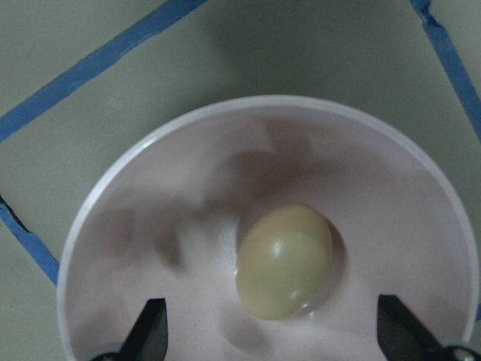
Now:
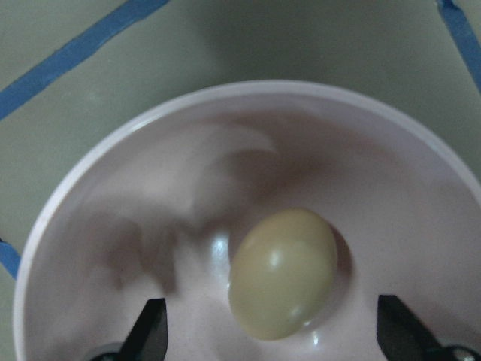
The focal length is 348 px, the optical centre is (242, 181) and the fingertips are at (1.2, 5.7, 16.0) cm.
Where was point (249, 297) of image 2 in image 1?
[255, 280]
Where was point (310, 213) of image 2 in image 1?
[308, 207]
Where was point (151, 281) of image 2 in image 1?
[165, 268]
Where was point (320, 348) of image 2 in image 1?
[317, 328]
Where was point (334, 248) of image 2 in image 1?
[329, 239]
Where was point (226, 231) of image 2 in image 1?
[233, 223]
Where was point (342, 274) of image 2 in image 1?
[336, 263]
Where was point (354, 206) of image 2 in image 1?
[347, 202]
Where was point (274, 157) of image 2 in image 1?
[276, 158]
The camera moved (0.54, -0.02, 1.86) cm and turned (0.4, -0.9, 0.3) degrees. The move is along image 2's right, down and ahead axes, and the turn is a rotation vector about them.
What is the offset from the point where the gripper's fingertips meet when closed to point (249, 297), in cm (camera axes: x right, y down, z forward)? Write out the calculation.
Match in image 1: (255, 280)
Lens distortion: small, but the point shifts too little to triangulate reliably
Depth by eye ≈ 13.8 cm
Right of the camera = (x - centre x) * depth / focal length = (249 - 242) * 13.8 / 348 = 0.3 cm
Down from the camera = (y - centre y) * depth / focal length = (297 - 181) * 13.8 / 348 = 4.6 cm
Offset = (right, down, depth) - fingertips = (0.3, 4.6, 13.8) - (1.2, 5.7, 16.0) = (-0.9, -1.1, -2.2) cm
Between the fingers? maybe
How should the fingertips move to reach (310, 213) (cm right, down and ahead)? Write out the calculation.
Match in image 1: (308, 207)
Lens distortion: small
With the camera's turn undone = (308, 207) rotated by (-0.4, 0.9, -0.3) degrees = (314, 209)
Disparity in x = 314 - 310 = 4 px, too small to triangulate
Depth by eye ≈ 14.8 cm
Right of the camera = (x - centre x) * depth / focal length = (310 - 242) * 14.8 / 348 = 2.9 cm
Down from the camera = (y - centre y) * depth / focal length = (213 - 181) * 14.8 / 348 = 1.4 cm
Offset = (right, down, depth) - fingertips = (2.9, 1.4, 14.8) - (1.2, 5.7, 16.0) = (1.7, -4.3, -1.2) cm
Between the fingers? no
